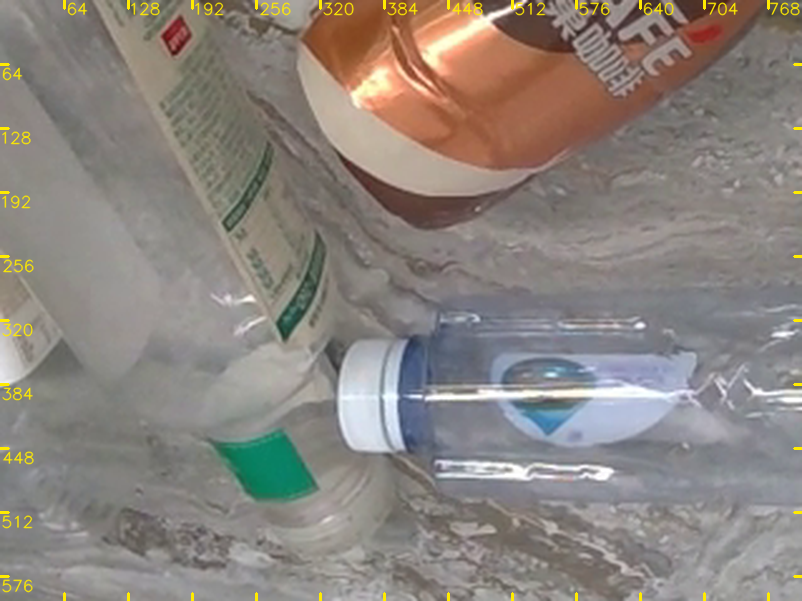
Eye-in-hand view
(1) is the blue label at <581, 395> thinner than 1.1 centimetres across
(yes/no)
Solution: No
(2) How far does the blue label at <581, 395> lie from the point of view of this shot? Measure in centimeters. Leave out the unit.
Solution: 25.6
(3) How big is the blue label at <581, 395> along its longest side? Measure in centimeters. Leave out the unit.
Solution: 4.7
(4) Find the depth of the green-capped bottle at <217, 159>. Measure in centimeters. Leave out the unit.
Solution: 23.3
